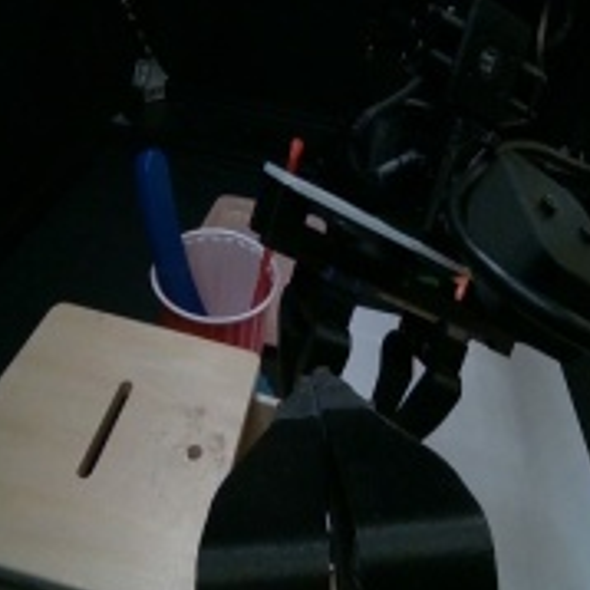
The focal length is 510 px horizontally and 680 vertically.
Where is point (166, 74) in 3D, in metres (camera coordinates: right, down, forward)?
(-0.215, -0.276, 0.863)

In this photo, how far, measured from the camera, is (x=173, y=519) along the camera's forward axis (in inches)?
9.64

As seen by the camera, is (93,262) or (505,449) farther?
(93,262)

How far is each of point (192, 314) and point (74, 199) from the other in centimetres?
34.5

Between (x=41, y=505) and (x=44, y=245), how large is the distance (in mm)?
376

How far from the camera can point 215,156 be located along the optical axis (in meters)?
0.74

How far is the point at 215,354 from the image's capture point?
32.1 cm

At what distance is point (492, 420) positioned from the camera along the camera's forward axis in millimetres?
448

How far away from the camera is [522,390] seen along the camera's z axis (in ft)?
1.57

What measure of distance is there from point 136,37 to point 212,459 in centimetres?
67.7

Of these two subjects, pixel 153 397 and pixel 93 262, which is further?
pixel 93 262

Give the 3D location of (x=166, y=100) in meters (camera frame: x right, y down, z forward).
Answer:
(-0.208, -0.236, 0.836)

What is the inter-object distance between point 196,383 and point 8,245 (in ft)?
1.19

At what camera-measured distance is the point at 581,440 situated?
0.45 m

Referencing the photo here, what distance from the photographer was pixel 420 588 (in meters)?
0.07

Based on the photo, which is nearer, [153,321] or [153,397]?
[153,397]

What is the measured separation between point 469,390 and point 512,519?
109 millimetres

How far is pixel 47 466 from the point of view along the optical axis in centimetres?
25.7

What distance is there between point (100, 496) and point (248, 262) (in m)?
0.21

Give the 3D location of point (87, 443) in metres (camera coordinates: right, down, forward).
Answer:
(-0.110, 0.059, 0.268)

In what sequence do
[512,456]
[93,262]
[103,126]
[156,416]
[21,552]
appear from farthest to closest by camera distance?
[103,126]
[93,262]
[512,456]
[156,416]
[21,552]

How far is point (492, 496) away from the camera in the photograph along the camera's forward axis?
0.39 metres

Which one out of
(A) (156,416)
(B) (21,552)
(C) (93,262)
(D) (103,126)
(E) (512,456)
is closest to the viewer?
(B) (21,552)
